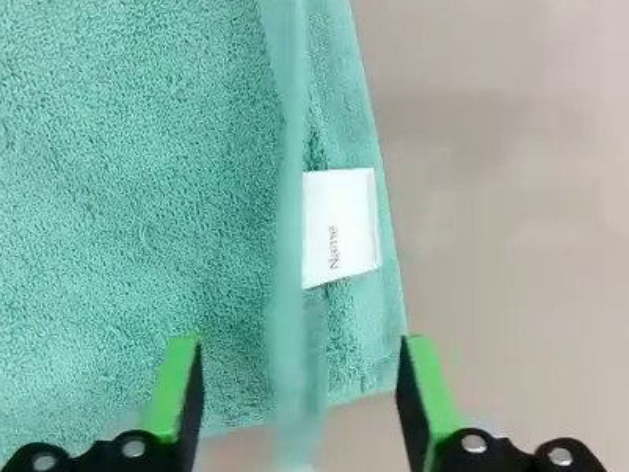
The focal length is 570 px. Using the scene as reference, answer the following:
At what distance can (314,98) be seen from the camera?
0.539ft

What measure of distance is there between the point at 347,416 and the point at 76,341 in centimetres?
9.7

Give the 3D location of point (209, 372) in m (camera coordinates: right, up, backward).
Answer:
(-0.034, -0.044, -0.178)

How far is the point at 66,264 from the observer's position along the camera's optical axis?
0.16m

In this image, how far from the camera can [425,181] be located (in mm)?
181

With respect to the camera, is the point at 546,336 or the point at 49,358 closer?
the point at 49,358

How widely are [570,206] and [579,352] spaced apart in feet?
0.21

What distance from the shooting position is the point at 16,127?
14.7 centimetres

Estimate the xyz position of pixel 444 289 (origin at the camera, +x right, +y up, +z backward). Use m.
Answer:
(0.045, -0.018, -0.194)

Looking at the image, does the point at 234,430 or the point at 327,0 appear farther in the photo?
the point at 234,430

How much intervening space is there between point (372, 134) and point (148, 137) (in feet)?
0.22

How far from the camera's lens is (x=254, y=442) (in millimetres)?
192

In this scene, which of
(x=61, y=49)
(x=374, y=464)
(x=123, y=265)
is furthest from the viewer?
(x=374, y=464)

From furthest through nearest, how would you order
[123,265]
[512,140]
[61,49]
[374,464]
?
[374,464] > [512,140] > [123,265] > [61,49]

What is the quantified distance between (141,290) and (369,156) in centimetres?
8.1

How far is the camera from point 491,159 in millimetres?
185

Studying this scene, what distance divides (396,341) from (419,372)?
0.208 feet

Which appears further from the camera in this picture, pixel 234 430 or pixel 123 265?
pixel 234 430

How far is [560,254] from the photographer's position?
203mm

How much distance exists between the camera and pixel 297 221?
0.553 feet

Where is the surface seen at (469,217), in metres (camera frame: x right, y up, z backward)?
(0.053, 0.006, -0.189)

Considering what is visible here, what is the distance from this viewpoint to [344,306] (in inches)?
7.13

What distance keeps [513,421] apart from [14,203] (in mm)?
204
